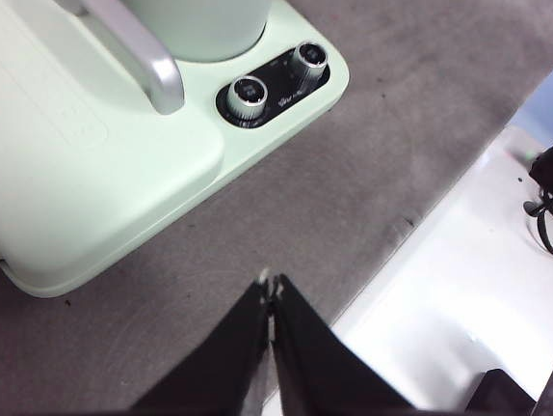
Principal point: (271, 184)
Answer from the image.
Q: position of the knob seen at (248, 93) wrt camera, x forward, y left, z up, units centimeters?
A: (37.4, 2.0, 7.8)
